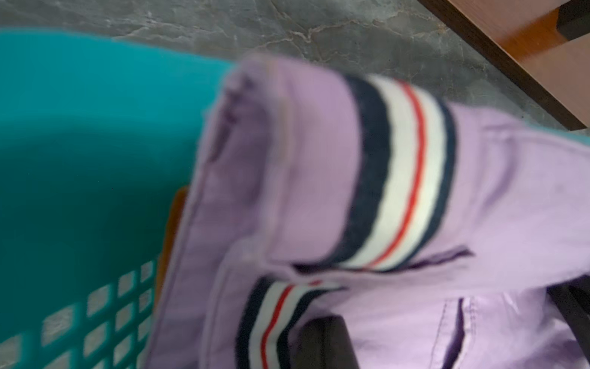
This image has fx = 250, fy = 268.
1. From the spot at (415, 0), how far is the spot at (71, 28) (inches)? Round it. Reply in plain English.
The direct distance between the spot at (415, 0) and the spot at (71, 28) works out to 8 inches.
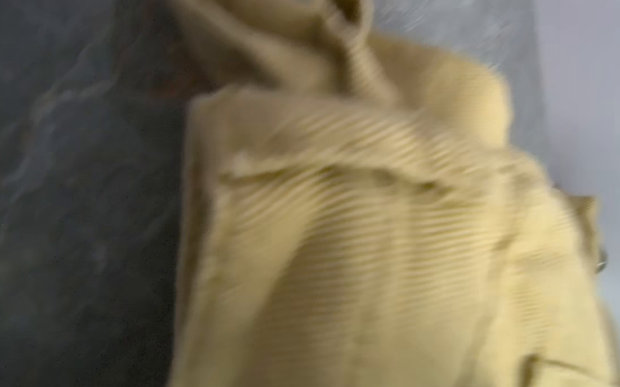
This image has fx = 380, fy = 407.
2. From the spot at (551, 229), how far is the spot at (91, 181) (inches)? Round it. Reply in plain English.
The direct distance between the spot at (551, 229) and the spot at (91, 181) works out to 4 inches.
